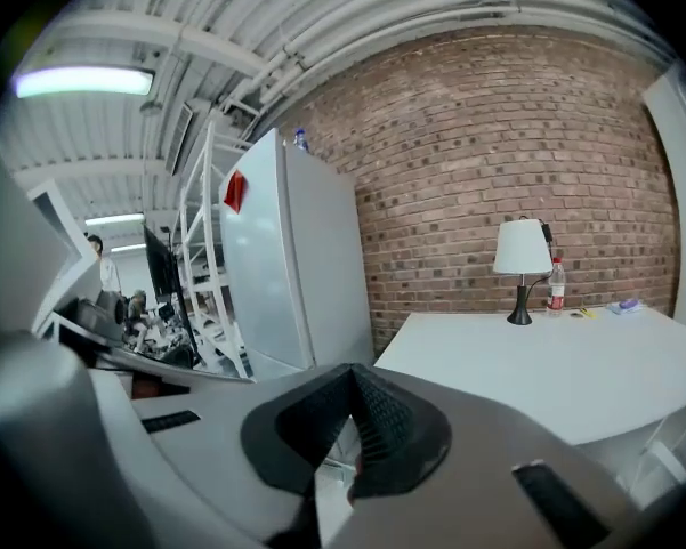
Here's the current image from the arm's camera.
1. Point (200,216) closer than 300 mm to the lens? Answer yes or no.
no
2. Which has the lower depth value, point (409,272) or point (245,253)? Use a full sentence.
Checking point (409,272) against point (245,253), the one with less depth is point (245,253).
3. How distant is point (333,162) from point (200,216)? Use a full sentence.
Point (333,162) lies at a distance from point (200,216) of about 886 mm.
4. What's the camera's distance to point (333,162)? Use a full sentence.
Point (333,162) sits 1040 mm from the camera.
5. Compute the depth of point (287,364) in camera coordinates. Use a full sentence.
The camera is separated from point (287,364) by 602 mm.
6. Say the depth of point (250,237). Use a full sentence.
Along the camera's viewing axis, point (250,237) is 601 mm out.
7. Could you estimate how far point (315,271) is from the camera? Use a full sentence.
The depth of point (315,271) is 620 mm.
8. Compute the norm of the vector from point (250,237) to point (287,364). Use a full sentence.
The distance of point (250,237) from point (287,364) is about 497 mm.
